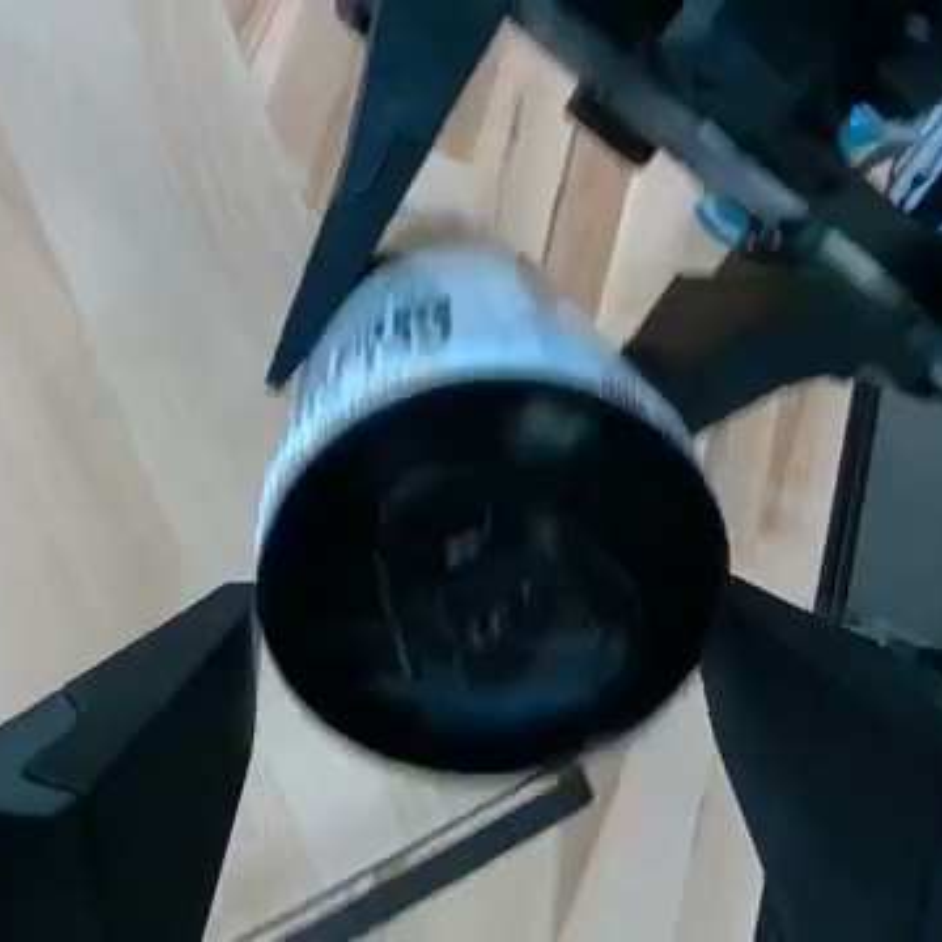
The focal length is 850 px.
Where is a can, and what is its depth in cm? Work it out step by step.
Position in the image: (490, 535)
Opposite edges: (304, 701), (633, 372)
Size in pixels = √((633 - 304)² + (701 - 372)²) = 465 px
Real size ≈ 5.5 cm
Distance = focal length · real size / size in pixels = 850 · 5.5 / 465 = 10.1 cm
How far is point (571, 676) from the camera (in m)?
0.101
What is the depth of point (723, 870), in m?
0.488
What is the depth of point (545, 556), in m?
0.098
